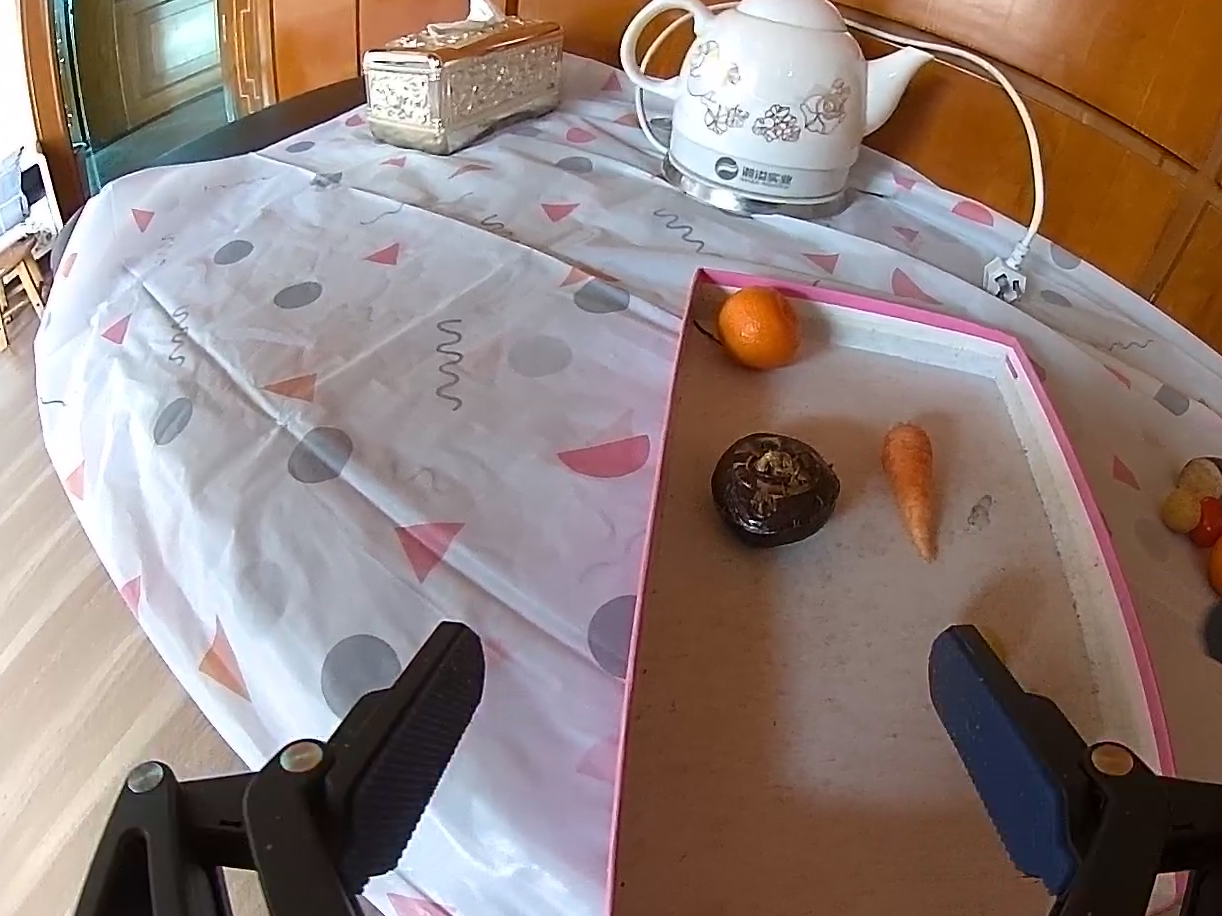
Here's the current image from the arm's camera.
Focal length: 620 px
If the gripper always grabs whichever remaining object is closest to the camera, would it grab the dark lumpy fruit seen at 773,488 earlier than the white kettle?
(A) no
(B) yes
B
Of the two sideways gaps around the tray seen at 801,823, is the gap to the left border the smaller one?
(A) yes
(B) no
B
